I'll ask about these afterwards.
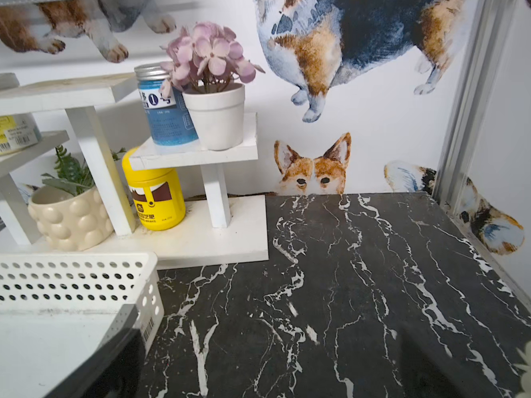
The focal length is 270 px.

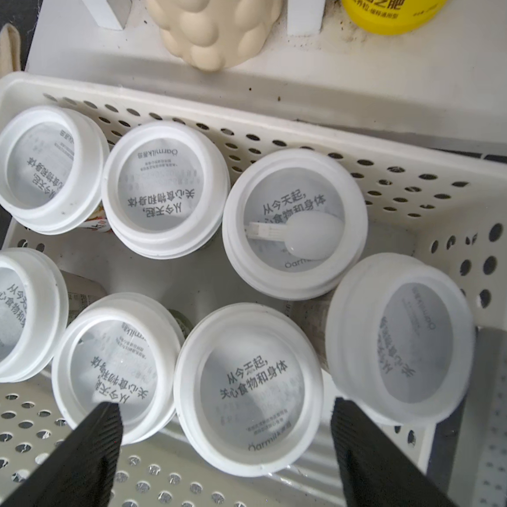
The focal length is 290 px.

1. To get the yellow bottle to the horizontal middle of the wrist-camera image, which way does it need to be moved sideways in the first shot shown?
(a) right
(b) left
a
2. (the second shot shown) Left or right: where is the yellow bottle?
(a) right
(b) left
a
